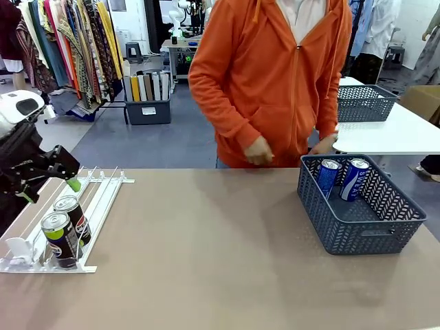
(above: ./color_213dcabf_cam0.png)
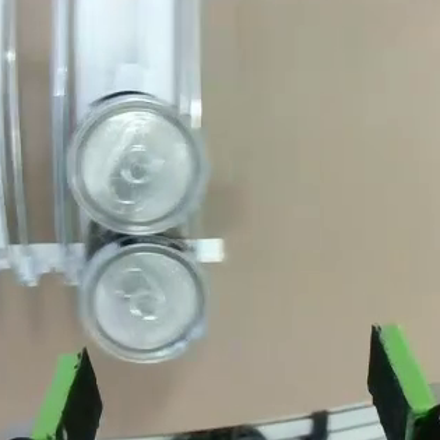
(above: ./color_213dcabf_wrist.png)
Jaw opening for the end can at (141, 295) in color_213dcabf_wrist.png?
Somewhere near 0.053m.
